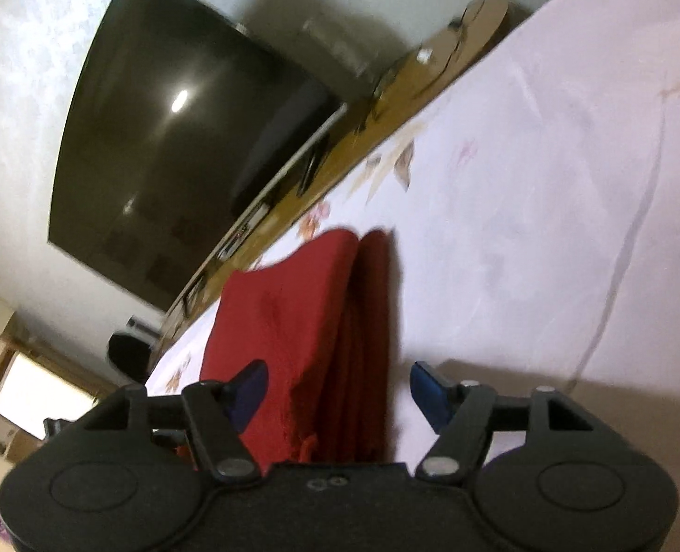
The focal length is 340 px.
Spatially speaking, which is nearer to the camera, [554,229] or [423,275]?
[554,229]

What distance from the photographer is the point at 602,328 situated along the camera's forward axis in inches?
4.47

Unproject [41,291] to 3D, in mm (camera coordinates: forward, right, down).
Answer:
(1751, -2070, 91)

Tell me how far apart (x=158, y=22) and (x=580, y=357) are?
972 millimetres

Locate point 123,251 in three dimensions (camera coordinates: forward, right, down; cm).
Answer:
(115.5, -83.3, -9.9)

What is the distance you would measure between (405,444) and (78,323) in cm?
266.8

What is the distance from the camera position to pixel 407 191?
29.9cm

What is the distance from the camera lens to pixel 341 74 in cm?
82.7

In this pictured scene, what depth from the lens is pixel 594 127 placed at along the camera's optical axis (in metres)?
0.16

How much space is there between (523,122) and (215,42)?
757 mm

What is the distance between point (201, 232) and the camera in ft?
3.58

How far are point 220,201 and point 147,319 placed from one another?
1.34 metres

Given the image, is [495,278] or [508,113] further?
[508,113]

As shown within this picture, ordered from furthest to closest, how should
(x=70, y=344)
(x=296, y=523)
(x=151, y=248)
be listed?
(x=70, y=344) > (x=151, y=248) > (x=296, y=523)

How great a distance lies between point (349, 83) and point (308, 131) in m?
0.18

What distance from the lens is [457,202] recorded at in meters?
0.23

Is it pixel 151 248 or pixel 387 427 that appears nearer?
pixel 387 427

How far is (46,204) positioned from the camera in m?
1.28

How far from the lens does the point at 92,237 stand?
3.588ft

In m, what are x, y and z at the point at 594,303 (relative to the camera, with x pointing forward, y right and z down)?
(0.122, 0.111, 0.011)

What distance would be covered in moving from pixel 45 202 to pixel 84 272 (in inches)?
20.21

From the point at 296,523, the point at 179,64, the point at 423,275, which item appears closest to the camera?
the point at 296,523

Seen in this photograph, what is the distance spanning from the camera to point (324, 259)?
0.733 ft
